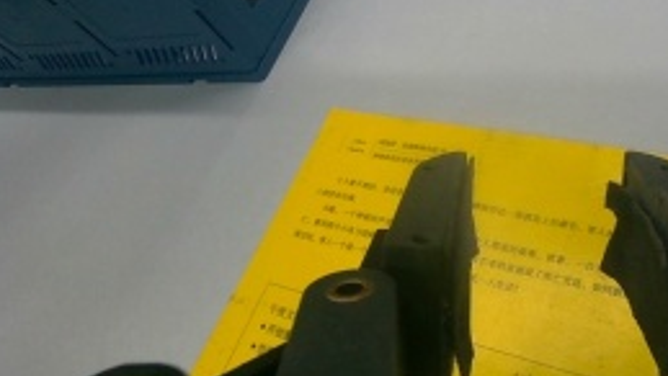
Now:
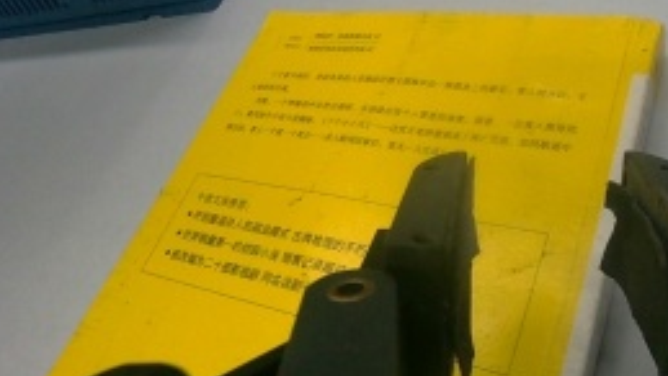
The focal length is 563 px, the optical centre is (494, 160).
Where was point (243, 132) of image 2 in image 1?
[312, 242]
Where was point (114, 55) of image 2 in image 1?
[161, 120]
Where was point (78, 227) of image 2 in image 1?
[136, 310]
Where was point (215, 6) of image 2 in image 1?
[263, 76]
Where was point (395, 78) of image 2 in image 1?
hidden
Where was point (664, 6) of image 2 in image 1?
out of view
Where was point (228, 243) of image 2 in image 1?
hidden
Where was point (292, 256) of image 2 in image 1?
out of view
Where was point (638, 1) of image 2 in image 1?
out of view
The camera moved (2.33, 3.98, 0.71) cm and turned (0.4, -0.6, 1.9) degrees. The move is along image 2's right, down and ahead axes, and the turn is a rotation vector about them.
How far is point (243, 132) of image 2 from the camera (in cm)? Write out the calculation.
Match in image 1: (312, 242)
Lens distortion: small
With the camera's turn undone = (312, 242) rotated by (-0.4, 0.6, -1.9) degrees = (321, 252)
Parallax in y = 252 - 132 = 120 px
Pixels from centre = 252 - 160 = 92 px
Depth = (focal length × move down - pixels from centre × move ahead) / parallax = (563 × 3.98 - 92 × 0.71) / 120 = (2240.74 - 65.32) / 120 = 2175.42 / 120 = 18.1 cm
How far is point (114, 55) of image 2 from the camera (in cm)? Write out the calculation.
Match in image 1: (161, 120)
Lens distortion: small
With the camera's turn undone = (161, 120) rotated by (-0.4, 0.6, -1.9) degrees = (168, 135)
Parallax in y = 135 - 55 = 80 px
Pixels from centre = 135 - 160 = -25 px
Depth = (focal length × move down - pixels from centre × move ahead) / parallax = (563 × 3.98 - (-25) × 0.71) / 80 = (2240.74 - (-17.75)) / 80 = 2258.49 / 80 = 28.2 cm
